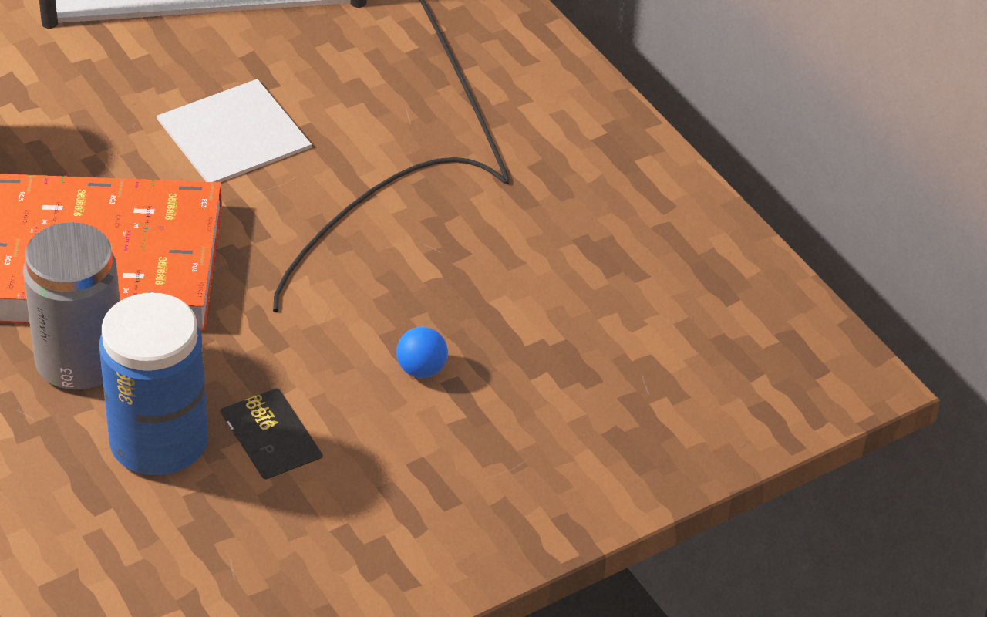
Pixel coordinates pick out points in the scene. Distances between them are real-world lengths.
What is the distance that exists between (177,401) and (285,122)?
435mm

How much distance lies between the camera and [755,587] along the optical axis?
2.956 metres

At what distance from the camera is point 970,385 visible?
7.993 feet

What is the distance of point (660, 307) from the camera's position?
93.69 inches

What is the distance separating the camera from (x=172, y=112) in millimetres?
2531

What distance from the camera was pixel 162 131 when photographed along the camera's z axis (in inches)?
99.15

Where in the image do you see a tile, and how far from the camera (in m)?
(234, 132), 2.514 m

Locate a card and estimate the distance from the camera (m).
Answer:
(271, 433), 2.264 m

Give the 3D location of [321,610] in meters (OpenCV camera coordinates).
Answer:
(-0.133, 0.233, 2.138)

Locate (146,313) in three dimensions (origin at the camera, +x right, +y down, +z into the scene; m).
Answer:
(-0.271, 0.004, 2.164)

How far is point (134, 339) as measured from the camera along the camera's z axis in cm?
214.4

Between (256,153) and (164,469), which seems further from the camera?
(256,153)

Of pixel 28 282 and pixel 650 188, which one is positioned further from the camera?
pixel 650 188

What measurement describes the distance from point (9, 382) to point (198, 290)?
0.175 metres

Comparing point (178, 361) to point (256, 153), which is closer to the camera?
point (178, 361)

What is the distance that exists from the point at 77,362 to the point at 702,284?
0.542 meters

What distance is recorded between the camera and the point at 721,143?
8.746ft

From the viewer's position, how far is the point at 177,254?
2.366m

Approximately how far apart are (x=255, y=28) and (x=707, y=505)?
2.313 feet
